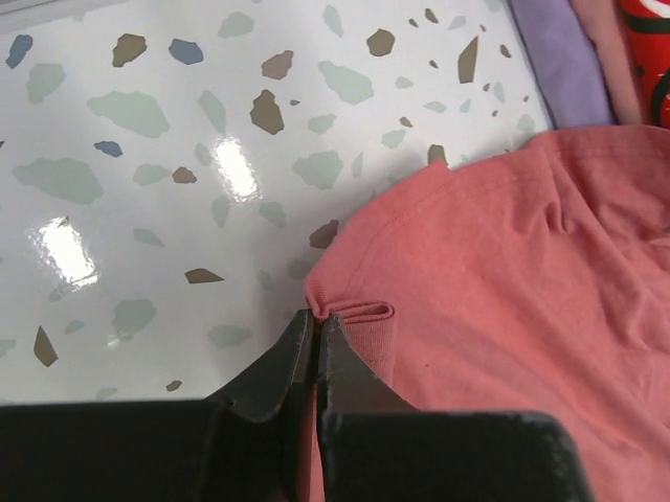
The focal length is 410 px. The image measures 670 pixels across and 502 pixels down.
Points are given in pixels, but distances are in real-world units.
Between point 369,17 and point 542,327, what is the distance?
0.226m

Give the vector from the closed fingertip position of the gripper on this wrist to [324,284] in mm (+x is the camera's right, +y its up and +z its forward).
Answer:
(-1, 9, 52)

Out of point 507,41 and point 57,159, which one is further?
point 507,41

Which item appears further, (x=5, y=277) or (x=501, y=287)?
(x=501, y=287)

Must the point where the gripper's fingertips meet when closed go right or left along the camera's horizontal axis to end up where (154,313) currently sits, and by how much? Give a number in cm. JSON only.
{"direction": "left", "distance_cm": 8.4}

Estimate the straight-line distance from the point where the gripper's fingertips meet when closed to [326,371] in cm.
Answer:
5.8

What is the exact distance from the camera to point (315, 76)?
0.224m

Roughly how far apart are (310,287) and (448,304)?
10.1cm

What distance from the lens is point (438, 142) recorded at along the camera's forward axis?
25.2 centimetres

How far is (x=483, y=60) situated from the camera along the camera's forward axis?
0.857ft

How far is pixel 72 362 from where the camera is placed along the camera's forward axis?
18.9 centimetres

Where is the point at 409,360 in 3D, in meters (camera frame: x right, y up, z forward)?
(0.040, -0.063, 0.241)

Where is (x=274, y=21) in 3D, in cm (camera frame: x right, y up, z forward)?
(-3.6, 12.4, 21.5)

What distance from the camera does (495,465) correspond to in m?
0.030

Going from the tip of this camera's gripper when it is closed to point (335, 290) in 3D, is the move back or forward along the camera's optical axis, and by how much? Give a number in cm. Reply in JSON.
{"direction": "forward", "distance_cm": 5.7}

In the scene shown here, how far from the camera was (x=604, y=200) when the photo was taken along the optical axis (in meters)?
0.270

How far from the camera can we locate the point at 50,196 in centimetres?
18.4

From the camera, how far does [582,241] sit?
11.20 inches

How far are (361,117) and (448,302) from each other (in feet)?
0.403

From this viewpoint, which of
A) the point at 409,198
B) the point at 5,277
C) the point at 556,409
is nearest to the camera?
the point at 5,277

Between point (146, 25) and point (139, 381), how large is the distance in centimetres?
17.3

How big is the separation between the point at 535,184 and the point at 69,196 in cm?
26.2

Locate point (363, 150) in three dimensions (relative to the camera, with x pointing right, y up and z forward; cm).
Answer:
(1.3, 6.0, 23.5)

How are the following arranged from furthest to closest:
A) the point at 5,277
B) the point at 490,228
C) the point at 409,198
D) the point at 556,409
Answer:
the point at 556,409 → the point at 490,228 → the point at 409,198 → the point at 5,277

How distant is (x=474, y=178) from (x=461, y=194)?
16 mm

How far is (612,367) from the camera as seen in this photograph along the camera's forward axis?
308mm
